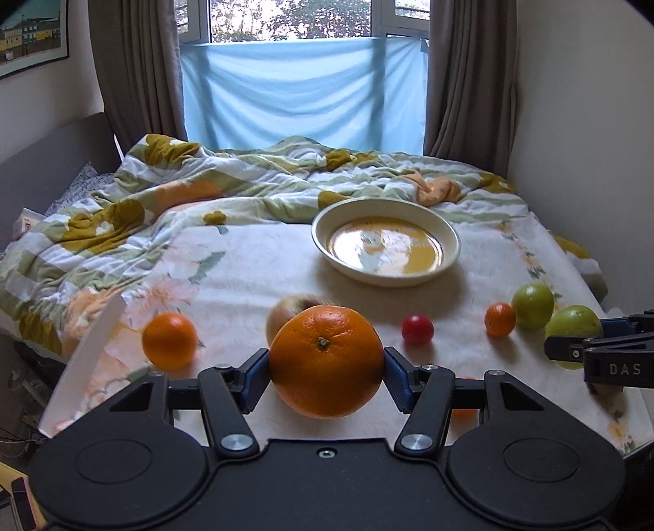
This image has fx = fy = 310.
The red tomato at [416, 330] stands 2.4 centimeters high.
